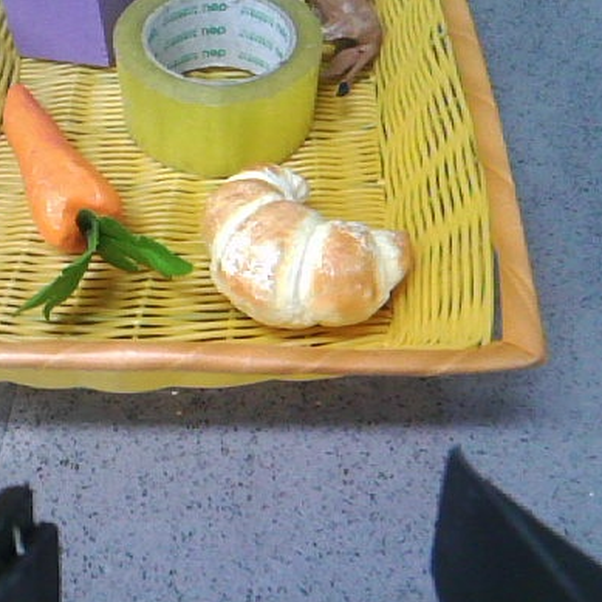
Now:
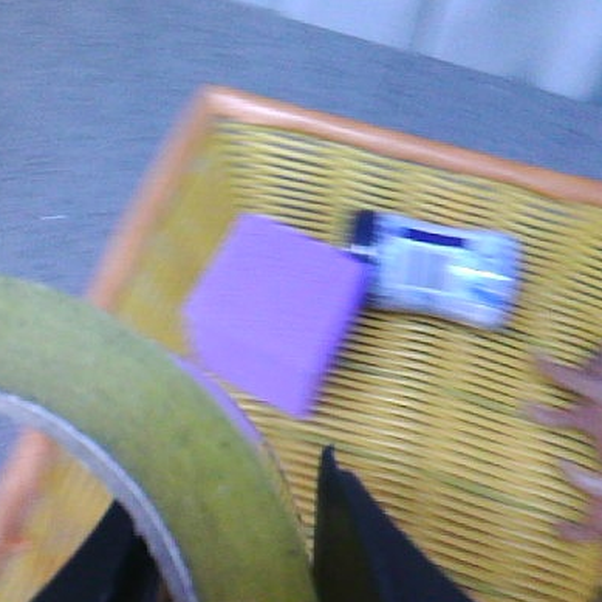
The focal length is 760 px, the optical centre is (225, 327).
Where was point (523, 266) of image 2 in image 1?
out of view
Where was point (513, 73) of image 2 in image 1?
out of view
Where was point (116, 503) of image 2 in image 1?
on the gripper
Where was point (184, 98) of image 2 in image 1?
out of view
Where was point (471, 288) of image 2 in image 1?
out of view
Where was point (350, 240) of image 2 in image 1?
out of view
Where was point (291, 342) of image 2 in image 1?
out of view
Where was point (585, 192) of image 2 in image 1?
out of view
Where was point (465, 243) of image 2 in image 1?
out of view
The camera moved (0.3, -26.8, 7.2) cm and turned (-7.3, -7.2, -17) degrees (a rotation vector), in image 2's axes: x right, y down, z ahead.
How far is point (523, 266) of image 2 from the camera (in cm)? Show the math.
Same point in image 1: out of view, so can't triangulate
Depth by eye ~ 39.3 cm
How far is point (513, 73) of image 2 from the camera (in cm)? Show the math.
Same point in image 1: out of view, so can't triangulate
Depth by eye ~ 47.9 cm
